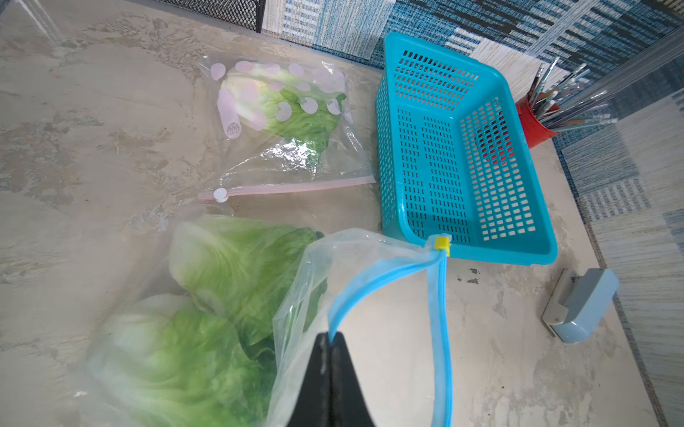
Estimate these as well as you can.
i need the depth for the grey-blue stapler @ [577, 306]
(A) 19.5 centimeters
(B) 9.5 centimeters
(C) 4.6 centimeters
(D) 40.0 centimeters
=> D
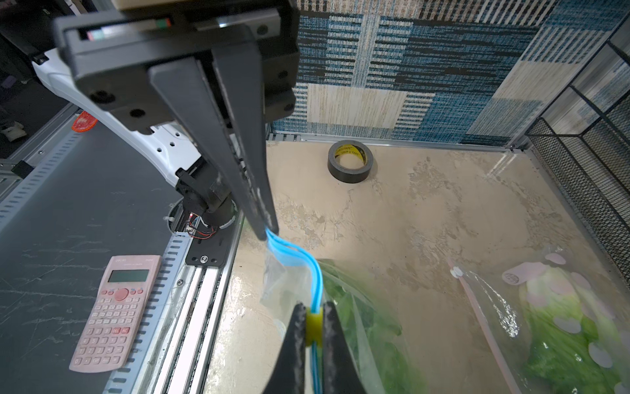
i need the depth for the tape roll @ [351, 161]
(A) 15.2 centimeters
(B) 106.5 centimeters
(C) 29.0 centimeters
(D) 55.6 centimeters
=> D
